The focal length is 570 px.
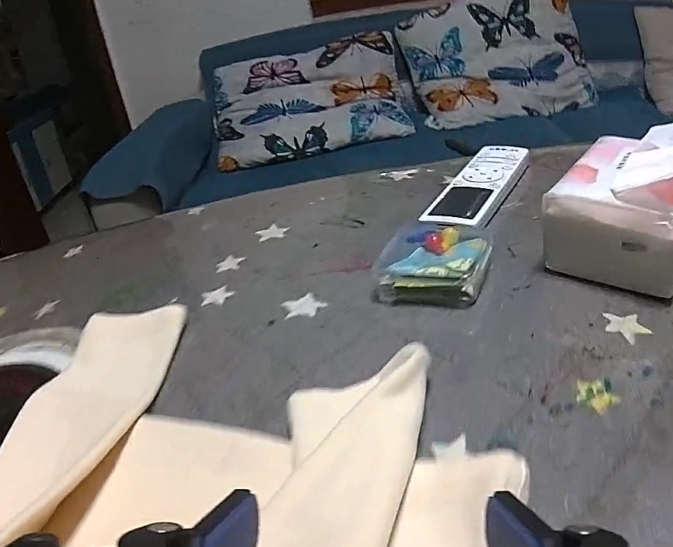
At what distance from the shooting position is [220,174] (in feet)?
5.476

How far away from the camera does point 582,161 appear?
33.7cm

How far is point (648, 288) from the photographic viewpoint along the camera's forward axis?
0.294 m

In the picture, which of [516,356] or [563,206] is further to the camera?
[563,206]

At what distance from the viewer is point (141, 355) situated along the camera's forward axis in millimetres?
336

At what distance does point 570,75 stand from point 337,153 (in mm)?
840

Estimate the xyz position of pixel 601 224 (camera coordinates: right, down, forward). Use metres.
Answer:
(0.149, -0.032, 0.297)

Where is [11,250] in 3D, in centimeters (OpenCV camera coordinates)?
(-155.2, -16.6, 239.9)

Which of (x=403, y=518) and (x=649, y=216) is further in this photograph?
(x=649, y=216)

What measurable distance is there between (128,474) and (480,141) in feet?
4.826

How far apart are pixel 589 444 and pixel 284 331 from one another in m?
0.189

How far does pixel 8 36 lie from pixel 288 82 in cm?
283.5

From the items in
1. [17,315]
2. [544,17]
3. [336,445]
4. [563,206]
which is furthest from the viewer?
[544,17]

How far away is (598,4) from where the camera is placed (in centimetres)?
172.5

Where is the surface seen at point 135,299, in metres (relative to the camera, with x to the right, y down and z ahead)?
(-0.157, 0.016, 0.423)

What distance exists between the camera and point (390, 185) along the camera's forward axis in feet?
1.650

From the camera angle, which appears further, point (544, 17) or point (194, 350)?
point (544, 17)

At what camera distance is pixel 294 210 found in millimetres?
496

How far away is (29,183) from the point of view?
2898 mm

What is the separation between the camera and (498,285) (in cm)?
33.5

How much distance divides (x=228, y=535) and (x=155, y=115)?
185.8cm

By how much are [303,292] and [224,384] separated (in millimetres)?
93

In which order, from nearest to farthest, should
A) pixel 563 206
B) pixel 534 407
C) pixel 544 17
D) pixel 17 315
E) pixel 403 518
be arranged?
pixel 403 518 < pixel 534 407 < pixel 563 206 < pixel 17 315 < pixel 544 17
